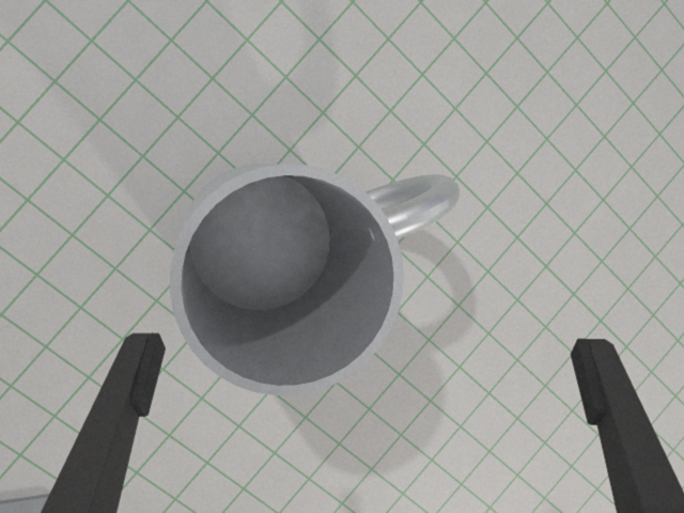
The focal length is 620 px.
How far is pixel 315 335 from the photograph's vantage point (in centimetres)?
21.8

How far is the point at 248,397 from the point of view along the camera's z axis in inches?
10.98

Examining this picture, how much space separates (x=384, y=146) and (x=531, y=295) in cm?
10.3

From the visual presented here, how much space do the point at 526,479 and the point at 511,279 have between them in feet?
0.344

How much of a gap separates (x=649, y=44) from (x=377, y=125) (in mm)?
140

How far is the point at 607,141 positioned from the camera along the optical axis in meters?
0.299

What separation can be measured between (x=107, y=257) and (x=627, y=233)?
0.245 meters

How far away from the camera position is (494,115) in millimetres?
285

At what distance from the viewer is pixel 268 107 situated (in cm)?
26.2

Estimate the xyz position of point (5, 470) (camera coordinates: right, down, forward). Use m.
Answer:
(-0.141, 0.090, 0.261)

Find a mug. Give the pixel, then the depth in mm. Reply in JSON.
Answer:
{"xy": [295, 271], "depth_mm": 271}

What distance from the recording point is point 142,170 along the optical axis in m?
0.255

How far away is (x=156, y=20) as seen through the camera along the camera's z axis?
9.77 inches

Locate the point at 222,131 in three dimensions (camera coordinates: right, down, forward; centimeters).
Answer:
(-5.0, -5.2, 26.0)

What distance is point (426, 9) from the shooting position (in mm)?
271
